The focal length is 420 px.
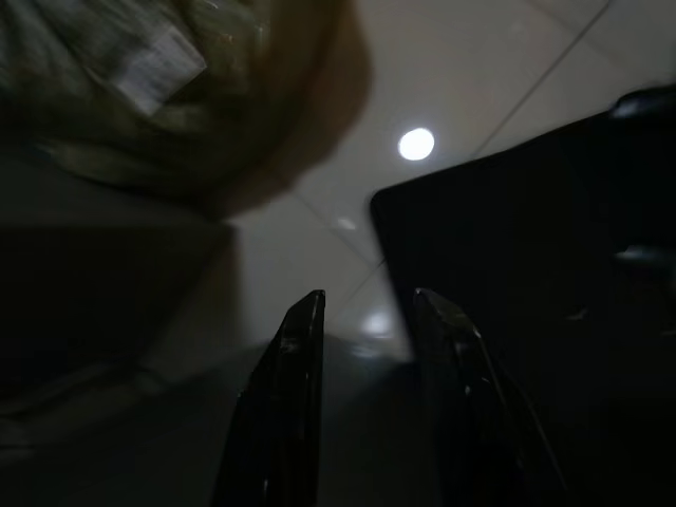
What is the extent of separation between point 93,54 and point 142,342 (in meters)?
0.608

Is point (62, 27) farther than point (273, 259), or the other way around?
point (273, 259)

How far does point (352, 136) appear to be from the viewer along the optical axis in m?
0.842

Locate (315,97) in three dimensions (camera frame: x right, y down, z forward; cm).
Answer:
(-5.0, -32.8, 85.8)

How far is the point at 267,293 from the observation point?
0.934m

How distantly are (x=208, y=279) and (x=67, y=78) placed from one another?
0.518 meters

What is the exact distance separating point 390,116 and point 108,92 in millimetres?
487

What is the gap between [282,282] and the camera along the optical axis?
0.917m

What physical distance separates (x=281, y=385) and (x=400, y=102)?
2.670 ft

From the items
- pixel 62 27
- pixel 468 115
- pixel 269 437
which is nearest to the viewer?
pixel 269 437

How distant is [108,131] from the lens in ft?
2.057

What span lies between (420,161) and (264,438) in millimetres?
785

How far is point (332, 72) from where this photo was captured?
842mm

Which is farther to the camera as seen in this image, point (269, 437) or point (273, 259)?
point (273, 259)

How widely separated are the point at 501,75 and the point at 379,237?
37.2 centimetres

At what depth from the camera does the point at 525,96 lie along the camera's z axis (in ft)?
2.484

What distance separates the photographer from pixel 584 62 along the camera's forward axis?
0.729 m

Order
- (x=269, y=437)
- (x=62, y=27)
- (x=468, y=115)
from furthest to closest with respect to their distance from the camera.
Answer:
(x=468, y=115)
(x=62, y=27)
(x=269, y=437)

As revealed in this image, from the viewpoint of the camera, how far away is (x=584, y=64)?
729mm

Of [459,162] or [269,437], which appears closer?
[269,437]

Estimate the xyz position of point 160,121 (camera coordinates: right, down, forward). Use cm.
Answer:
(-27.2, -20.6, 63.1)

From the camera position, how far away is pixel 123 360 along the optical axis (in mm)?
876

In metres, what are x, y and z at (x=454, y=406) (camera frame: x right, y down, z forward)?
(0.021, 0.027, 0.077)
